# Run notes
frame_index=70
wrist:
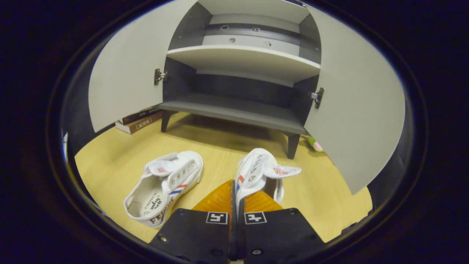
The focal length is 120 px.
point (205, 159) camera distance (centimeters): 30.3
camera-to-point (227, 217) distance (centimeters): 6.2
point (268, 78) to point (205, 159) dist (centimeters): 43.8
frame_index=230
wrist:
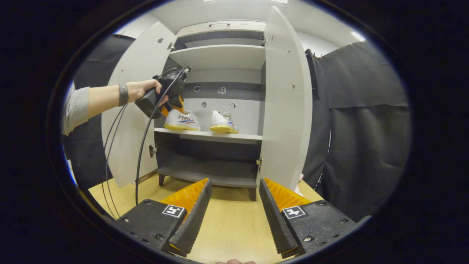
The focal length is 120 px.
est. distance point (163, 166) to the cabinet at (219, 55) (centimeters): 68.6
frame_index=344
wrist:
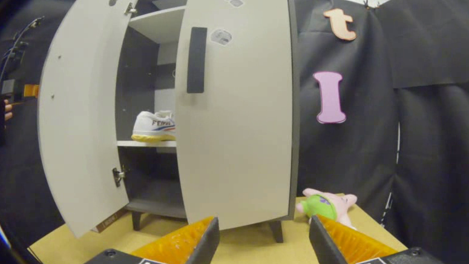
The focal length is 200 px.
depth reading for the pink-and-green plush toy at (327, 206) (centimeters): 58.7
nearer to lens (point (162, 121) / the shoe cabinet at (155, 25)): point (162, 121)
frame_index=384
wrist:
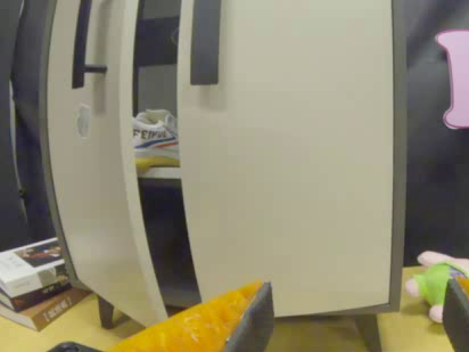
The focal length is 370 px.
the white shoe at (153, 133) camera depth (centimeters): 48.2
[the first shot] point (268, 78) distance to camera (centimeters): 43.6
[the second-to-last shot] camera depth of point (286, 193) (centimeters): 45.1
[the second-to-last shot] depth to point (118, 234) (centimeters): 46.9
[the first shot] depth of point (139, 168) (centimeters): 22.2
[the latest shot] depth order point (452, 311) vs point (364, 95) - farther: point (364, 95)
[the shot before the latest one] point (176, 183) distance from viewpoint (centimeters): 65.5
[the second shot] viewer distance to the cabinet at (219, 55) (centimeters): 46.7
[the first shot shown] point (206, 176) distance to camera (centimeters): 25.3
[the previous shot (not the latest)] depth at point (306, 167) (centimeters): 92.4
